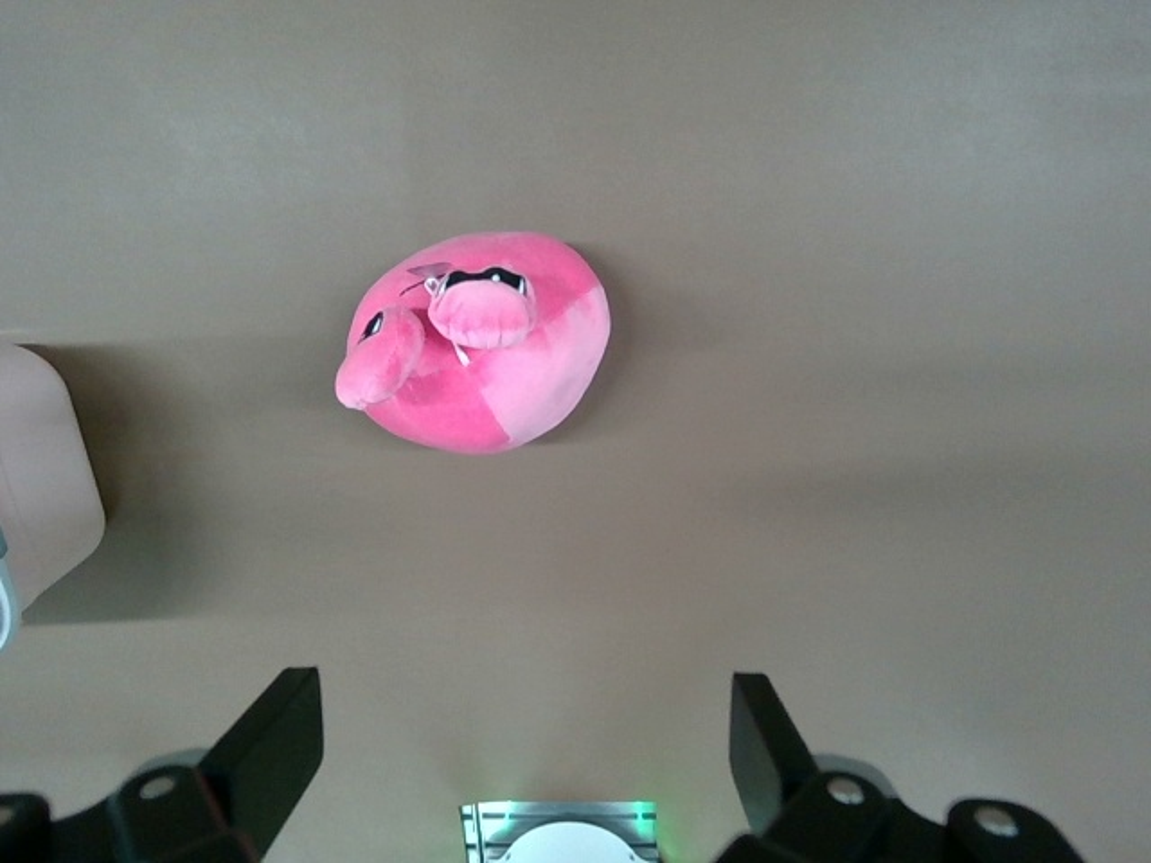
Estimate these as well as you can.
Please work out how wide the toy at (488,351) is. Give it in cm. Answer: About 15.9 cm
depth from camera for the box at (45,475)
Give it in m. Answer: About 0.524 m
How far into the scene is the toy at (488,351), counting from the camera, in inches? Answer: About 15.7 in
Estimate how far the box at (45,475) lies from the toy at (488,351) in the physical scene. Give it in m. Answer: About 0.383 m
